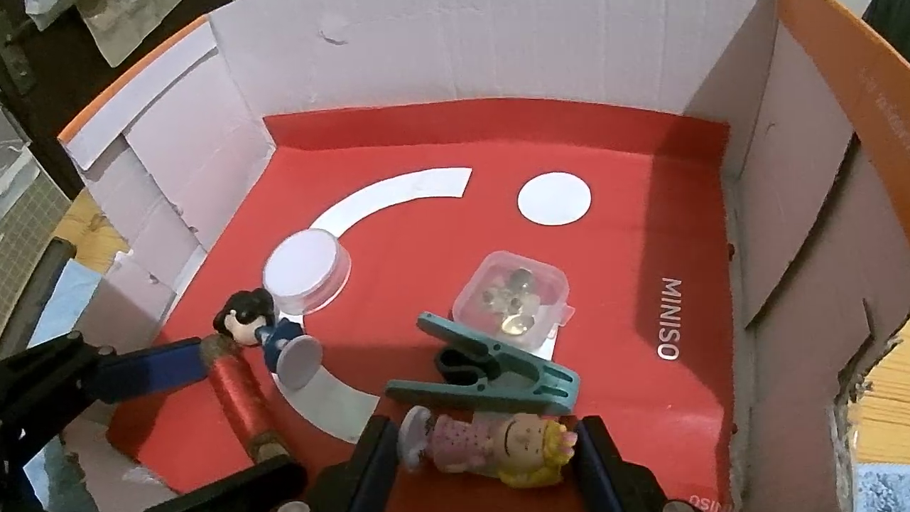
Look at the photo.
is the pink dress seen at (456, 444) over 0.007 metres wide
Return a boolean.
true

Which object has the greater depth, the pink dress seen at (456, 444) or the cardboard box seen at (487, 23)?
cardboard box

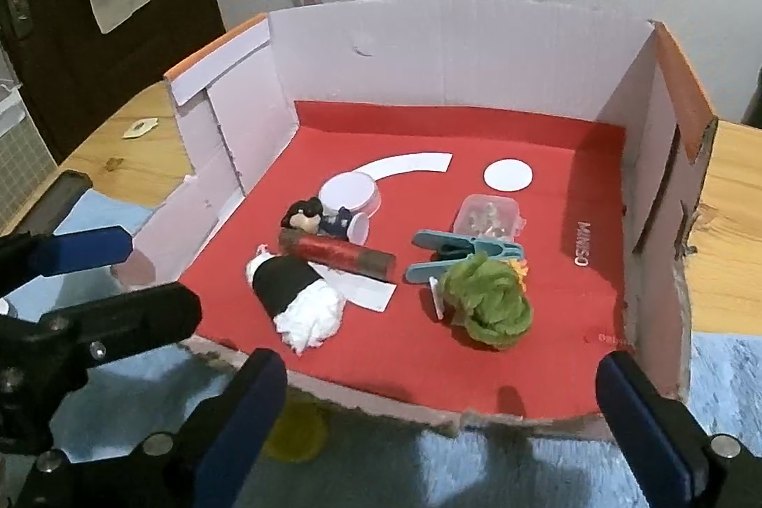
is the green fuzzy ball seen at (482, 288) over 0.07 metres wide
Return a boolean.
false

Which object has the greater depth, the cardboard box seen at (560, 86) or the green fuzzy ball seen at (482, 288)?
cardboard box

